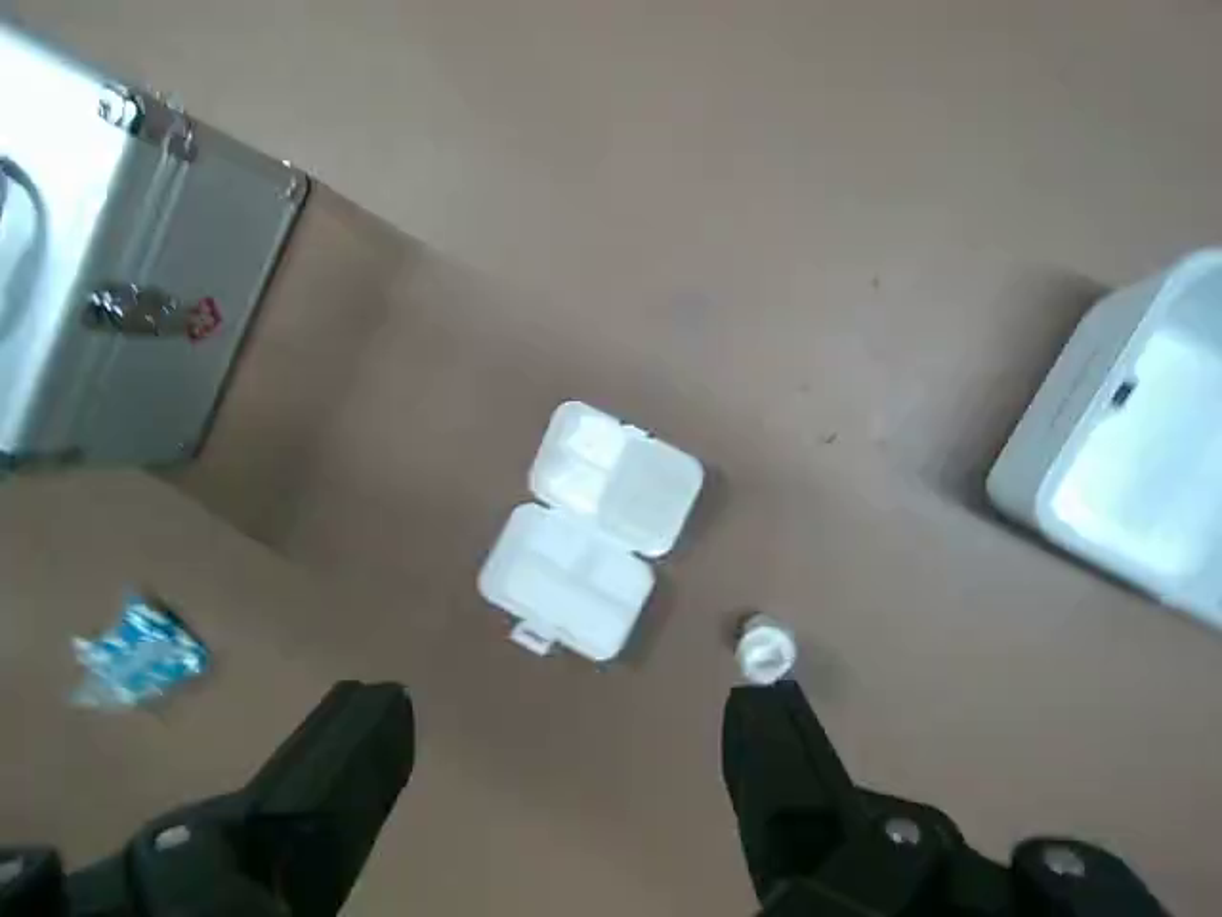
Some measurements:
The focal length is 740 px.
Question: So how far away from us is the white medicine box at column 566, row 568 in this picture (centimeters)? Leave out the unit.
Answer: 51.3

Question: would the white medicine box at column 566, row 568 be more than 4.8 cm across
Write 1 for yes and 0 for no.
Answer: 1

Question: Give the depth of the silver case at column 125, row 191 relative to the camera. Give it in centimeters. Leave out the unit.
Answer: 42.1

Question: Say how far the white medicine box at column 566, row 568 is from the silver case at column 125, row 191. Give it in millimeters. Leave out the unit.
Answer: 350

